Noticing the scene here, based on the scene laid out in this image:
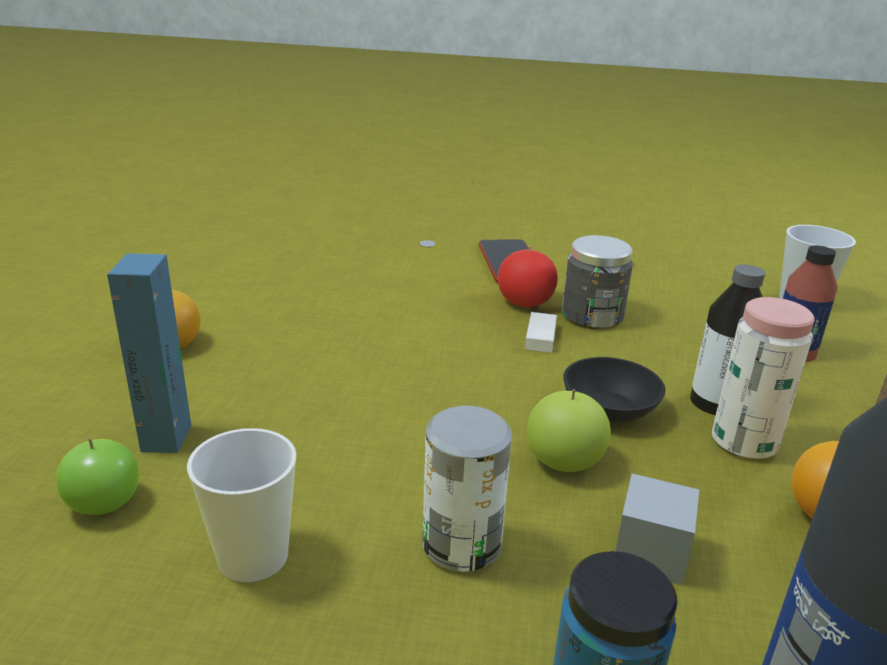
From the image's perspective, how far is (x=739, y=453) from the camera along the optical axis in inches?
29.88

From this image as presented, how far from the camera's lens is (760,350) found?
2.320 feet

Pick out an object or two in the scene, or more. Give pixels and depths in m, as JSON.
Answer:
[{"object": "can", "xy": [465, 487], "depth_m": 0.572}, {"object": "cube", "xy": [659, 524], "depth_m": 0.596}]

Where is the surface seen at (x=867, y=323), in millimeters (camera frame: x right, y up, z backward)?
(576, 13, -1044)

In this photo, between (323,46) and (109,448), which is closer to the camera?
(109,448)

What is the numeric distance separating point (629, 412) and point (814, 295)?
30.5 centimetres

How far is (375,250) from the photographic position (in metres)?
1.211

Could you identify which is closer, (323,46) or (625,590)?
(625,590)

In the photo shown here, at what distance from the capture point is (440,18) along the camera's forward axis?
2.951m

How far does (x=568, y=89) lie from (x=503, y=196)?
44.77 inches

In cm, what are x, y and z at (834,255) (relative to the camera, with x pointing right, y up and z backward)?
(45.4, 9.0, -89.3)

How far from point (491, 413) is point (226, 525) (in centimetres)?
21.6

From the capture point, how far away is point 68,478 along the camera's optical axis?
630mm

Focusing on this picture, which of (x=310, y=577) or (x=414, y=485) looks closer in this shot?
(x=310, y=577)

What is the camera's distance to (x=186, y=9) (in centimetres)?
310.9

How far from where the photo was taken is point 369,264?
1159 millimetres

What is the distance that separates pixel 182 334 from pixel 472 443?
0.459m

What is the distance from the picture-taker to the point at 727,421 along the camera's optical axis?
29.83 inches
